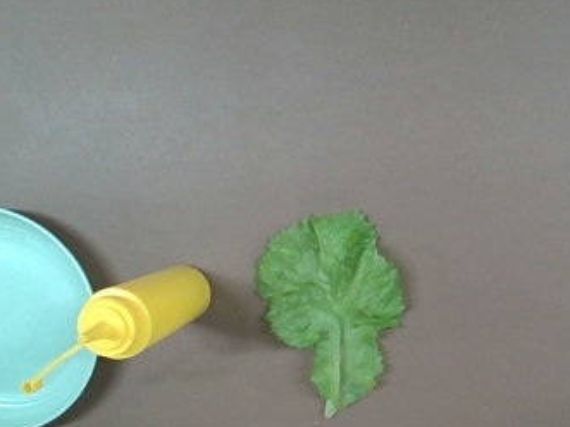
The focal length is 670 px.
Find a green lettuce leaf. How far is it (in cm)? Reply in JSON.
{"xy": [333, 297], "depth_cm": 54.6}
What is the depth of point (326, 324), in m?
0.544
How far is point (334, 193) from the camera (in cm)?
54.5
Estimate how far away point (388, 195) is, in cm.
54.1
